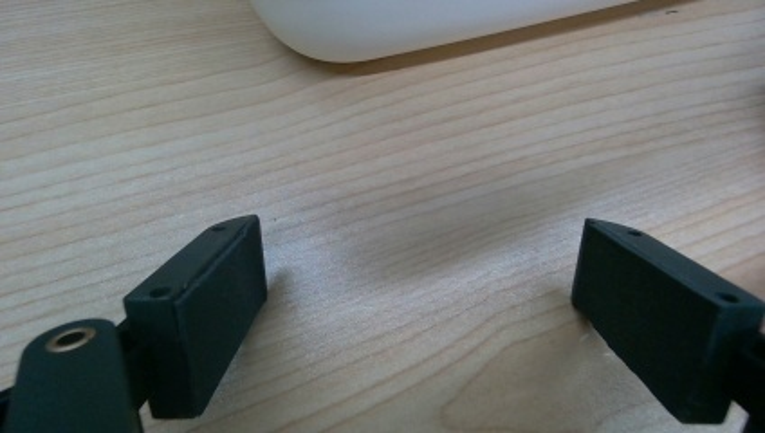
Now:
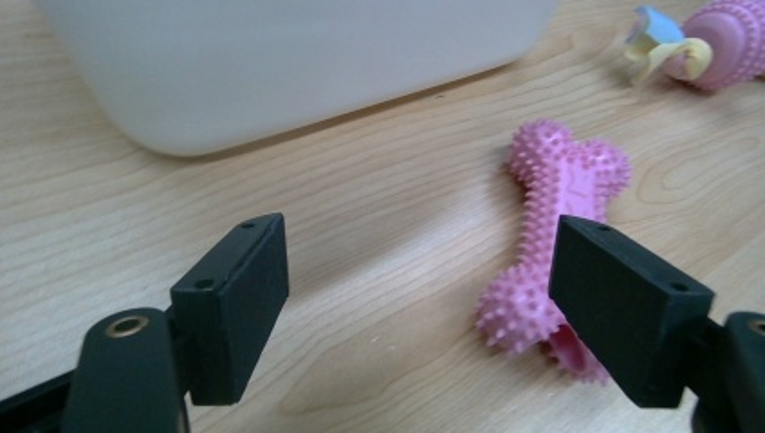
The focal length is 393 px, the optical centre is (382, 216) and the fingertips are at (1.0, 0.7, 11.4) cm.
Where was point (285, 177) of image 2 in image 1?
[455, 101]
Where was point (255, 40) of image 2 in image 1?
out of view
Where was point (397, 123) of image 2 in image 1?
[609, 44]
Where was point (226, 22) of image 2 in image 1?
out of view
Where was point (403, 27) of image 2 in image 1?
out of view
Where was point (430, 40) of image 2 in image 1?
out of view
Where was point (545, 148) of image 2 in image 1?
out of view
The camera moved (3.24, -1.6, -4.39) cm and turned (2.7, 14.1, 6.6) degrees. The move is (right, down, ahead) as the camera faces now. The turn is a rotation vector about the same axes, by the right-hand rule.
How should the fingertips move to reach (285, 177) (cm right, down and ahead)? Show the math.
Match in image 1: (455, 101)
Lens distortion: small
Corrected for the turn = (455, 101) rotated by (-2.7, -14.1, -6.6) degrees = (345, 120)
Disparity in x = 345 - 285 = 60 px
Pixels from centre = 345 - 382 = -37 px
Depth = (focal length * move right - pixels from centre * move ahead) / disparity = (393 * 3.24 - (-37) * (-4.39)) / 60 = (1273.32 - 162.43) / 60 = 1110.89 / 60 = 18.5 cm
Right of the camera = (x - centre x) * depth / focal length = (285 - 382) * 18.5 / 393 = -4.6 cm
Down from the camera = (y - centre y) * depth / focal length = (177 - 216) * 18.5 / 393 = -1.8 cm
Offset = (right, down, depth) - fingertips = (-4.6, -1.8, 18.5) - (1.0, 0.7, 11.4) = (-5.6, -2.5, 7.1) cm
Between the fingers? no
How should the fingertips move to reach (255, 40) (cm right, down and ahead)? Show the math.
Match in image 1: out of view, so can't triangulate
Estimated depth: about 13.7 cm
Right of the camera = (x - centre x) * depth / focal length = (255 - 382) * 13.7 / 393 = -4.4 cm
Down from the camera = (y - centre y) * depth / focal length = (40 - 216) * 13.7 / 393 = -6.1 cm
Offset = (right, down, depth) - fingertips = (-4.4, -6.1, 13.7) - (1.0, 0.7, 11.4) = (-5.4, -6.8, 2.3) cm
Between the fingers? no
